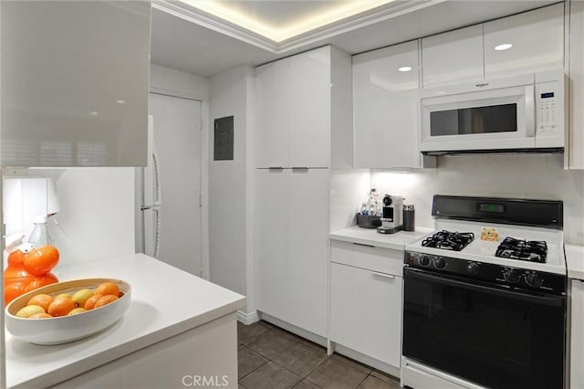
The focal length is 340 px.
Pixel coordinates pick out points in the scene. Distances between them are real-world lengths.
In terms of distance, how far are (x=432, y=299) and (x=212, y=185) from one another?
7.60ft

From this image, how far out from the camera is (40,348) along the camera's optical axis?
0.90m

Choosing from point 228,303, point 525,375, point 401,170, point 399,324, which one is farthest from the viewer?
point 401,170

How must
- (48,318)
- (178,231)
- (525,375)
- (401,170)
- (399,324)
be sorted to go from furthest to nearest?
1. (178,231)
2. (401,170)
3. (399,324)
4. (525,375)
5. (48,318)

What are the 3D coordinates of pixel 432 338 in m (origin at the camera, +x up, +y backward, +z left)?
(-0.86, -2.02, -0.84)

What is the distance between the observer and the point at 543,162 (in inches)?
85.7

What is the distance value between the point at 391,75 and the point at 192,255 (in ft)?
8.36

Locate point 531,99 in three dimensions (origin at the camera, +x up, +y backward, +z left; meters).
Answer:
(0.51, -1.82, -1.29)

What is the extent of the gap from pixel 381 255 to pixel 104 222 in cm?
168

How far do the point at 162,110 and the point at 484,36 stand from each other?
8.82 feet

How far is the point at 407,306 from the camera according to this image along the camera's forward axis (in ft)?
6.91

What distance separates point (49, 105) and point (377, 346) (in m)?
2.28

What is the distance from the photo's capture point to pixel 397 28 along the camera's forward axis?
2230mm

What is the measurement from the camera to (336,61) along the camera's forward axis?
255cm

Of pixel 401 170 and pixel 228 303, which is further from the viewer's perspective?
pixel 401 170

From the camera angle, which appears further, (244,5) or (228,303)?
(244,5)

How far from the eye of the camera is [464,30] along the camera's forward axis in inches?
86.2

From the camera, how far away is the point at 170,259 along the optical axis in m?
3.37

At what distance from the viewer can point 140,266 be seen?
1626 millimetres

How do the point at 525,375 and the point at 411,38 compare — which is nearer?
the point at 525,375

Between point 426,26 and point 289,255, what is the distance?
6.36ft

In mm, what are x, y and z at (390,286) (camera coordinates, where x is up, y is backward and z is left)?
(-605, -2230, -647)

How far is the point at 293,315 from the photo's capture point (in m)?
2.81
